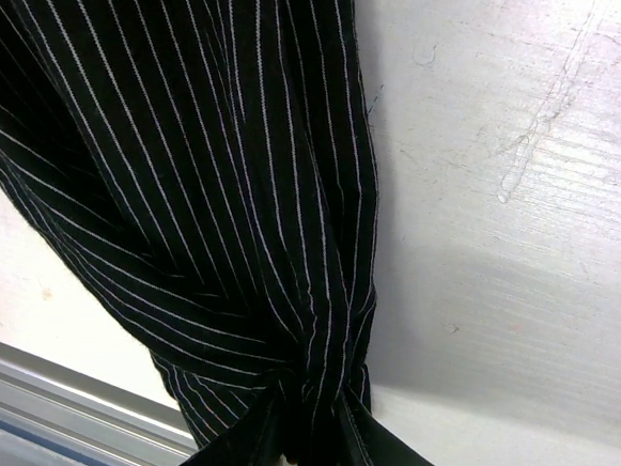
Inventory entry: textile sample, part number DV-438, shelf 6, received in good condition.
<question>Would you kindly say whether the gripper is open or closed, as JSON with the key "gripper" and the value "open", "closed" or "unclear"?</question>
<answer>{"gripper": "unclear"}</answer>
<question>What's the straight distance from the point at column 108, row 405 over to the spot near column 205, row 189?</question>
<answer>about 12.7cm</answer>
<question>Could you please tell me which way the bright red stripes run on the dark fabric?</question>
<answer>The stripes on the dark fabric are actually pale white or grey, not red, and they run in various directions because of the folds.</answer>
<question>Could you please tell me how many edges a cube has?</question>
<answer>Twelve edges</answer>
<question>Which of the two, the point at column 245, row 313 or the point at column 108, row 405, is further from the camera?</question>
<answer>the point at column 108, row 405</answer>
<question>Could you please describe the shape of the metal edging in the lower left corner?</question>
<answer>It is long and straight, with ridges running along its length.</answer>
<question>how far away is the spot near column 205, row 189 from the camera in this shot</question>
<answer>about 11.2cm</answer>
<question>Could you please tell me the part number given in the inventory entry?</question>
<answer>The part number is DV-438.</answer>
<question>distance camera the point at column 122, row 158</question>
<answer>about 10.7cm</answer>
